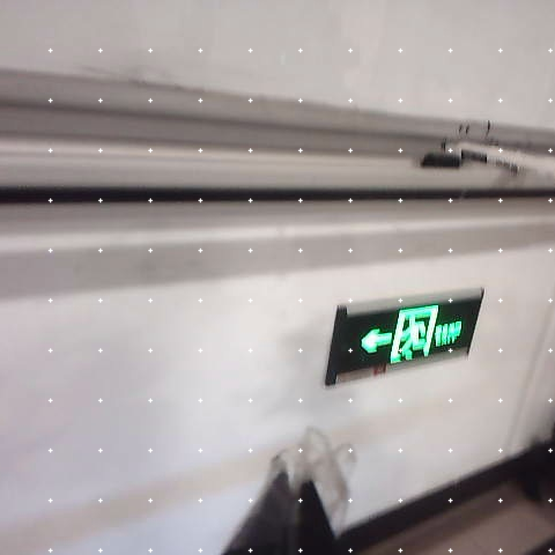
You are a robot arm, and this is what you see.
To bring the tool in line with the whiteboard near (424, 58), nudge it right.
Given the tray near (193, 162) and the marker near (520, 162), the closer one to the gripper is the tray.
